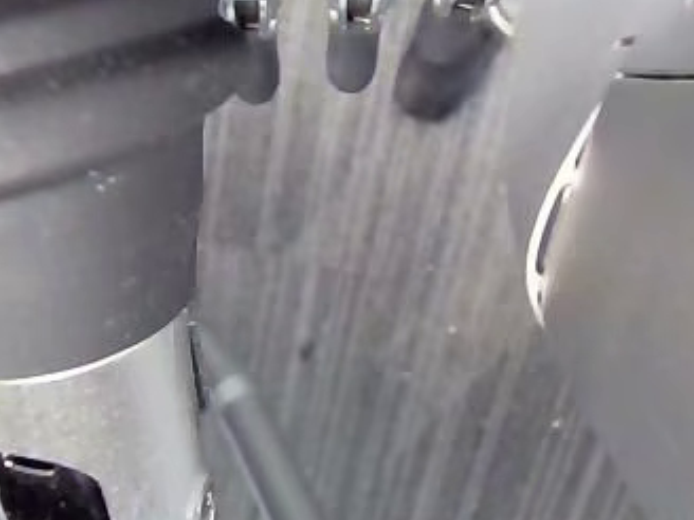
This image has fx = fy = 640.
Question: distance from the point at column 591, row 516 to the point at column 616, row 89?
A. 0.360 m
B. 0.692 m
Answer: B. 0.692 m

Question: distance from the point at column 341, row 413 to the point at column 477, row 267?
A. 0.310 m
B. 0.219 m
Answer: B. 0.219 m

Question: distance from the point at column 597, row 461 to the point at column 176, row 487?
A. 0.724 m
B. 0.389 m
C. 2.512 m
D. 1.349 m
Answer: A. 0.724 m

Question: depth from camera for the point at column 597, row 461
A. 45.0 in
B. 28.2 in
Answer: B. 28.2 in

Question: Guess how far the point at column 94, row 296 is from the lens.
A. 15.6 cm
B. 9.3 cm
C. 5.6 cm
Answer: C. 5.6 cm

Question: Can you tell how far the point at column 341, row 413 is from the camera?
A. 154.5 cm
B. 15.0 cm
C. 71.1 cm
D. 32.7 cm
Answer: C. 71.1 cm

